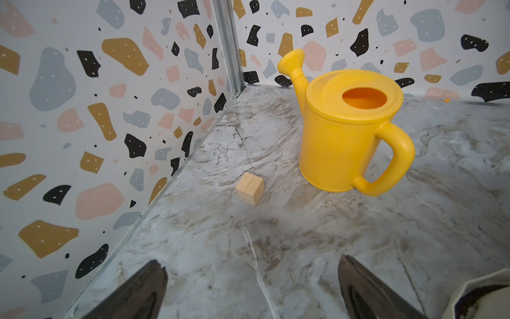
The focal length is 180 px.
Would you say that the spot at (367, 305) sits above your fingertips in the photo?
No.
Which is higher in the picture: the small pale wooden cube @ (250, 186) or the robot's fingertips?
In the picture, the small pale wooden cube @ (250, 186) appears higher than the robot's fingertips.
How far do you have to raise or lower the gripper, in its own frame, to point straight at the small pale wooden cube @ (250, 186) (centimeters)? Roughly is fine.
The up/down move of the end effector in its own frame that lines it up with the small pale wooden cube @ (250, 186) is 5 cm down.
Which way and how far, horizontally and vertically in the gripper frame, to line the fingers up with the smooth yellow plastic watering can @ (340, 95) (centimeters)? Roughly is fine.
Shift 10 cm to the right and 7 cm up.
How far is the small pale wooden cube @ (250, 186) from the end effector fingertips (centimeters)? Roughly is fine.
That's about 15 cm.
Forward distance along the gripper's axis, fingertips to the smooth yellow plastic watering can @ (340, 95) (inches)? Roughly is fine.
Something like 6 in.
